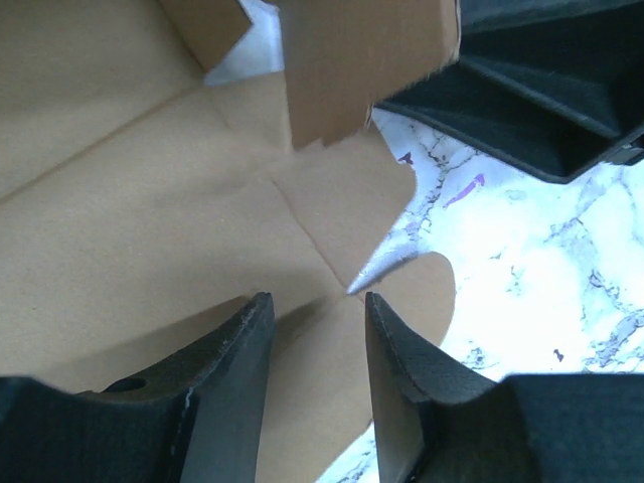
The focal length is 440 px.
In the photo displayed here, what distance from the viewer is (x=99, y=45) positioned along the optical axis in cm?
13.3

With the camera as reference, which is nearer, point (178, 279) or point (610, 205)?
point (178, 279)

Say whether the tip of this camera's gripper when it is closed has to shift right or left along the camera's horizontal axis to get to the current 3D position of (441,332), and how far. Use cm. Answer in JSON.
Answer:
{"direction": "right", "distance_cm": 5.4}

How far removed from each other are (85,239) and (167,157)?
35 millimetres

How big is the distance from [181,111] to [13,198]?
0.05 metres

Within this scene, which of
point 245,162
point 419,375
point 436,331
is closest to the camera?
point 419,375

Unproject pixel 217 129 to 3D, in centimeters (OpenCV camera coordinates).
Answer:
(-3.5, -3.7, 14.7)

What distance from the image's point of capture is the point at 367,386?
0.18 m

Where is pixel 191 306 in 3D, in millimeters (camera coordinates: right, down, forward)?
(-44, 22, 148)

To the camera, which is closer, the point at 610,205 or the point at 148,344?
the point at 148,344

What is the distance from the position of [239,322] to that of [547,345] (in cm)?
17.7

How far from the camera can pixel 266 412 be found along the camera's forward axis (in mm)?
160

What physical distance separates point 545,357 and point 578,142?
13.7 centimetres

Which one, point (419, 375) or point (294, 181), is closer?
point (419, 375)

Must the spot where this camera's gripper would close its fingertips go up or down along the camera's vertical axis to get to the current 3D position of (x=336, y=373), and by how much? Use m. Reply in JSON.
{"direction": "down", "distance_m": 0.032}

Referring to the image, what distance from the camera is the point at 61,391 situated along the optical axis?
40mm

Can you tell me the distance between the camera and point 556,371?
22.3cm

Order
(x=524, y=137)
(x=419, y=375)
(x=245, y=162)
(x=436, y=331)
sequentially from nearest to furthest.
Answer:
(x=419, y=375)
(x=524, y=137)
(x=245, y=162)
(x=436, y=331)

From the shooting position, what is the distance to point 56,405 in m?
0.04

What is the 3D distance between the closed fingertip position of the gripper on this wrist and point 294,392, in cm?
4.1

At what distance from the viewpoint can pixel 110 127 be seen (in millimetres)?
135

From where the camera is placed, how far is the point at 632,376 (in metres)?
0.03

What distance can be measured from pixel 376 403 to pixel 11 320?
109 millimetres

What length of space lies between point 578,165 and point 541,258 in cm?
10.2

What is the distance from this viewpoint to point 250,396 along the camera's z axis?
105mm

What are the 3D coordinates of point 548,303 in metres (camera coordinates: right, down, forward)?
(0.116, 0.032, 0.217)

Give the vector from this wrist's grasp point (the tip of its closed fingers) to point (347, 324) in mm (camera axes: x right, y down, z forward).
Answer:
(11, 12, 23)
